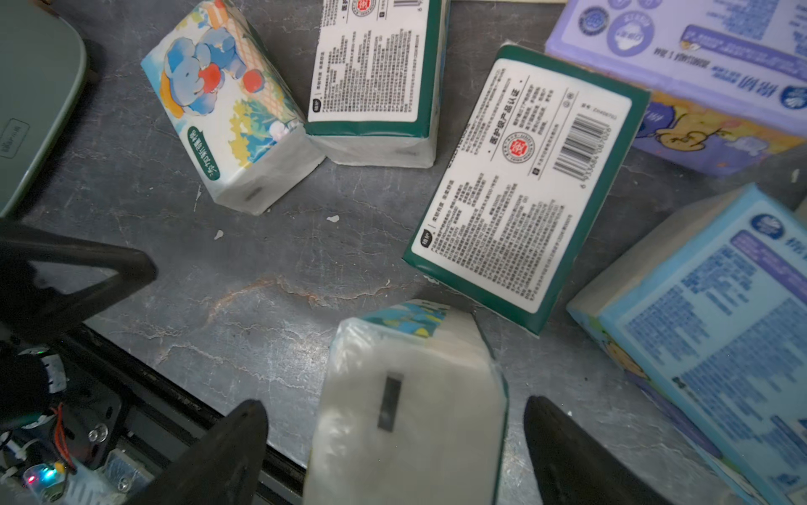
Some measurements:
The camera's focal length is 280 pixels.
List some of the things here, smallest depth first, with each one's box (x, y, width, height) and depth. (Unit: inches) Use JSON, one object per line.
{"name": "cartoon elephant tissue pack", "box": [403, 45, 247, 289], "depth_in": 6.3}
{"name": "cartoon elephant tissue pack", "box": [307, 0, 143, 168], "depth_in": 7.3}
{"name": "cartoon elephant tissue pack", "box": [141, 0, 183, 215], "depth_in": 8.1}

